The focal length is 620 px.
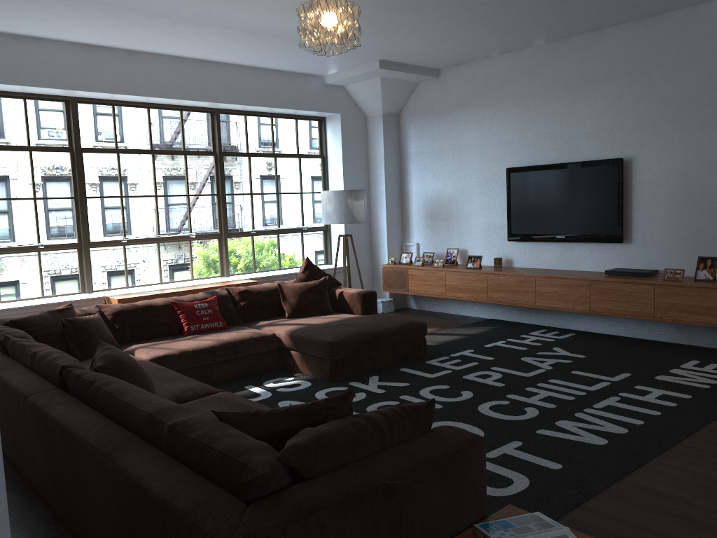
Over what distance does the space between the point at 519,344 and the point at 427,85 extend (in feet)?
11.7

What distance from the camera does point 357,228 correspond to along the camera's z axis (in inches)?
320

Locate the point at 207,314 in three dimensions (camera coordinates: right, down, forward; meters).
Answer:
(-1.33, 0.40, 5.46)

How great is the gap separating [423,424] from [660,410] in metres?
2.42

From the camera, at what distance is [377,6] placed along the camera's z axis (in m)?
5.05

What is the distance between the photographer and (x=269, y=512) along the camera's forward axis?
1.71 m

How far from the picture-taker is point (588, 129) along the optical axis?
6.21m

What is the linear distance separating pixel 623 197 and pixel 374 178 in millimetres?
3257

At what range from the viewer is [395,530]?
1903 millimetres

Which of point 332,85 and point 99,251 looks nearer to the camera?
point 99,251

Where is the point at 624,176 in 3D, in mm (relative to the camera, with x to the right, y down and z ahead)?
(2567, -887, 5982)

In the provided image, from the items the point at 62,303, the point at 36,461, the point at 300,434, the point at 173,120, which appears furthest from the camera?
the point at 173,120

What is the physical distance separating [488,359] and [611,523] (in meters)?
2.80

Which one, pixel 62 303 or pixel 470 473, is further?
pixel 62 303

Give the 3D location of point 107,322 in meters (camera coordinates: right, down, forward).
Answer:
(-2.06, 0.44, 5.11)

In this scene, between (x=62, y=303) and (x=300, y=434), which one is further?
(x=62, y=303)

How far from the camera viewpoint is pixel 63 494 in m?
2.66

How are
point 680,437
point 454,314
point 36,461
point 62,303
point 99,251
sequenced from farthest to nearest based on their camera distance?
point 454,314
point 99,251
point 62,303
point 680,437
point 36,461

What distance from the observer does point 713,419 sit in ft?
12.4

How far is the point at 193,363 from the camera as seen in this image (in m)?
4.81

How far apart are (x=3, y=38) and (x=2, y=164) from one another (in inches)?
43.4

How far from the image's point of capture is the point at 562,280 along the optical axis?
6077 mm

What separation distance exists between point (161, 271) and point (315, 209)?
7.28 ft
